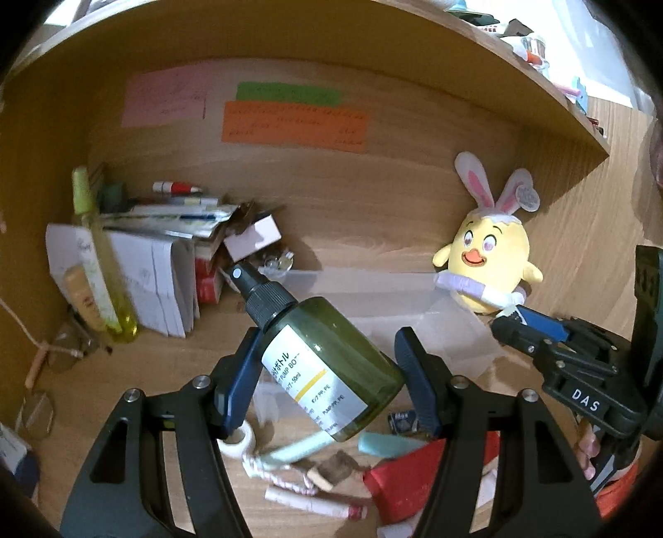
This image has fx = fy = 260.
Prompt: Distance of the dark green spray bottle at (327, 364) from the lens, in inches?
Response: 3.3 inches.

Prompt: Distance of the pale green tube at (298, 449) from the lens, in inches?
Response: 7.0 inches.

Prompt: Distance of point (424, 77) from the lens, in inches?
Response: 10.4 inches.

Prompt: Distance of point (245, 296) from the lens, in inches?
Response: 4.5 inches.

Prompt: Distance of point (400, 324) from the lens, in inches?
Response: 14.4 inches.

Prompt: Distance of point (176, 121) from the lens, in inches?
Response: 10.9 inches.

